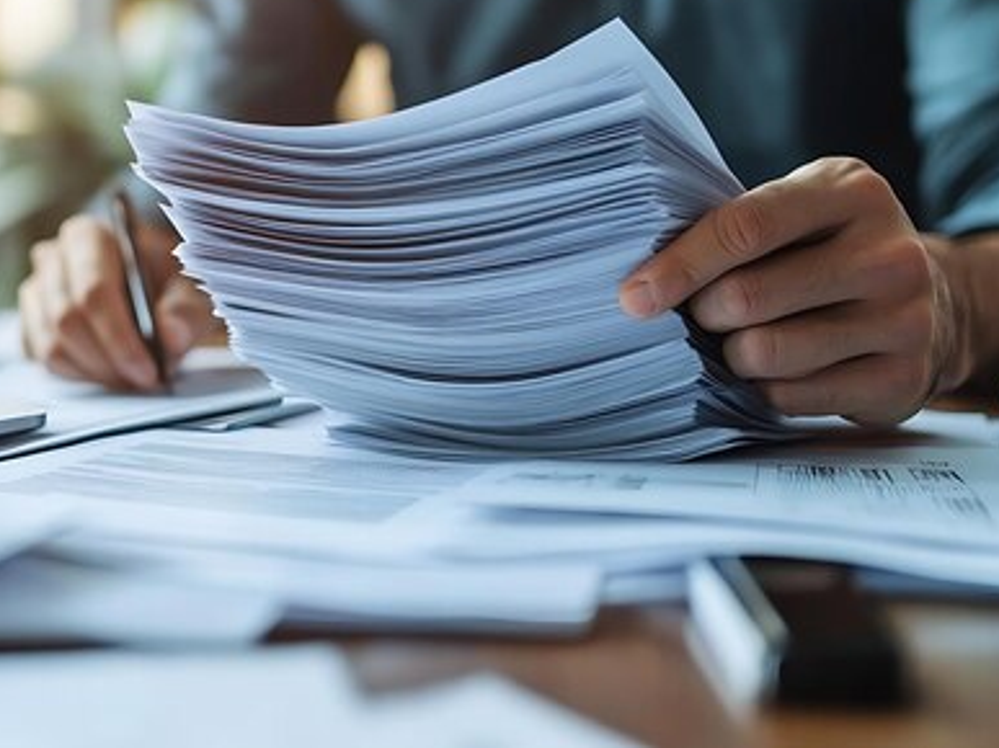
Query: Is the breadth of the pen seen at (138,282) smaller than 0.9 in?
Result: Yes
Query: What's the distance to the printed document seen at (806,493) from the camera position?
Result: 35.9 in
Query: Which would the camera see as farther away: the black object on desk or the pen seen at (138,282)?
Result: The pen
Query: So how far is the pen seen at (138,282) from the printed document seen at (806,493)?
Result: 16.6 in
